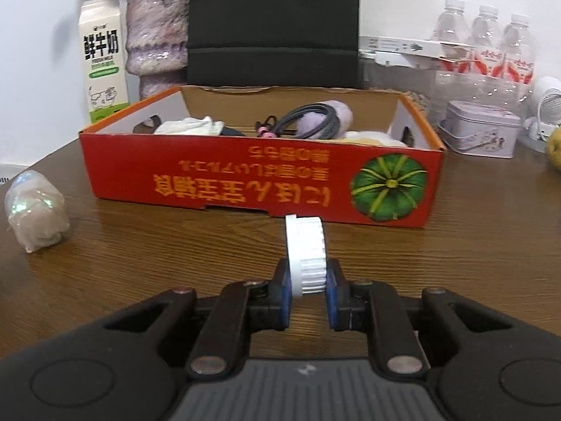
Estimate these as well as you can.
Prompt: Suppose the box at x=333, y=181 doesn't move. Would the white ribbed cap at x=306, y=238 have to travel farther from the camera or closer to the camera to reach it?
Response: farther

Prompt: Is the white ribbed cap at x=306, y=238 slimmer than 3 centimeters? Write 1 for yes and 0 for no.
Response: 1

